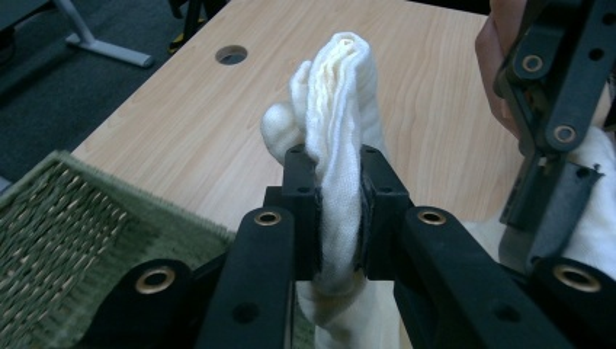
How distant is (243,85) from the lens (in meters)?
0.445

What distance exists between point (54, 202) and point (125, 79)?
1.475 metres

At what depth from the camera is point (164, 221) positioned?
0.245 metres

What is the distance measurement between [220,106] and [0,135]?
4.764ft

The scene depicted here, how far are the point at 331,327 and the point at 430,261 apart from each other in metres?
0.055

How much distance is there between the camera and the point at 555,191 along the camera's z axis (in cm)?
8.9

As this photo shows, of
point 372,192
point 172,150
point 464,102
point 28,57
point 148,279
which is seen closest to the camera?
point 148,279

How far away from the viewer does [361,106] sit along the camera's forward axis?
114mm

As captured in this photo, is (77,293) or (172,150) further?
(172,150)

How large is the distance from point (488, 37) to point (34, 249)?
332 millimetres

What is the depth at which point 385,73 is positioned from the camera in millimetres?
451

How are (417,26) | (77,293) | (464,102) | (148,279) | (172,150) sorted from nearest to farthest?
1. (148,279)
2. (77,293)
3. (172,150)
4. (464,102)
5. (417,26)

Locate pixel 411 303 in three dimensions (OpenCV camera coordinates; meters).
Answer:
(0.024, 0.029, 0.072)

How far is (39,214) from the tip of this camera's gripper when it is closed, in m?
0.247

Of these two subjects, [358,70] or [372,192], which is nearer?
[372,192]

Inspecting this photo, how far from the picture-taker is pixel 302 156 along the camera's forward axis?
0.335ft

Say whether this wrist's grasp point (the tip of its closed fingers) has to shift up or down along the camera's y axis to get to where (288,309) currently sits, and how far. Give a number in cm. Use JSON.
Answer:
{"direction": "down", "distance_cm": 2.0}

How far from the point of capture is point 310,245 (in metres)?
0.085

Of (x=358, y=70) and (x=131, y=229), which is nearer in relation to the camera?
(x=358, y=70)

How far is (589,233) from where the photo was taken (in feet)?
0.281

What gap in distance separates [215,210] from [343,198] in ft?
0.875

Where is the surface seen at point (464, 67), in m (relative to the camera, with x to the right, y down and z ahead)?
(0.226, -0.155, 0.455)

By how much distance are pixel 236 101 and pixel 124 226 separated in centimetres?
20.7

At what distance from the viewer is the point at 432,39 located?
495mm

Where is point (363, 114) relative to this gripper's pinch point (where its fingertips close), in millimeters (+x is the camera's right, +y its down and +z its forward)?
(11, -24, 6)

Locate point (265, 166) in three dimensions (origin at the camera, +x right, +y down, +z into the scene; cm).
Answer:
(-5.0, -0.9, 36.4)

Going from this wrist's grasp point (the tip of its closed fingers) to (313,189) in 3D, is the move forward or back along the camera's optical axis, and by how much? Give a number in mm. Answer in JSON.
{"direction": "back", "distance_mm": 27}
